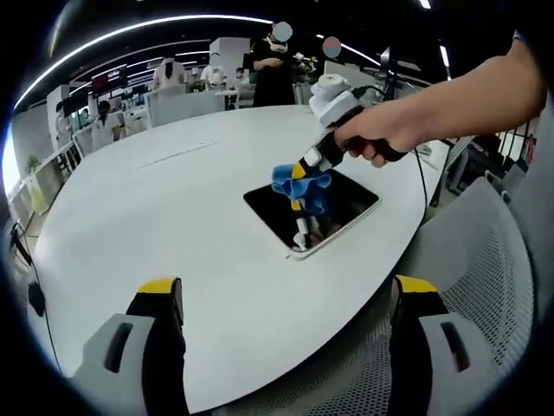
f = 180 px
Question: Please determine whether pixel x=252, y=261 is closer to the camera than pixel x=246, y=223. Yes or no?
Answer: yes

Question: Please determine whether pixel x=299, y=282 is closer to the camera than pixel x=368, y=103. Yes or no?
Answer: yes

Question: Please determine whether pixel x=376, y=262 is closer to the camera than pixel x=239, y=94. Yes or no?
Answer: yes

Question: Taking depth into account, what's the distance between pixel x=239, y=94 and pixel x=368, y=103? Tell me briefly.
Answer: Straight-line distance, pixel x=239, y=94 to pixel x=368, y=103: 229.1 cm.

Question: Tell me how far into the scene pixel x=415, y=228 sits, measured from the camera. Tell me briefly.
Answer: The camera sees pixel x=415, y=228 at a depth of 29.7 cm.

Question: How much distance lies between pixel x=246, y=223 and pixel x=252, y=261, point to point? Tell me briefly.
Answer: The distance separating pixel x=246, y=223 and pixel x=252, y=261 is roughly 7.4 cm.

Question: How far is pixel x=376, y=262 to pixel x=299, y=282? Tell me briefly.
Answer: The straight-line distance between pixel x=376, y=262 and pixel x=299, y=282 is 12.0 cm.

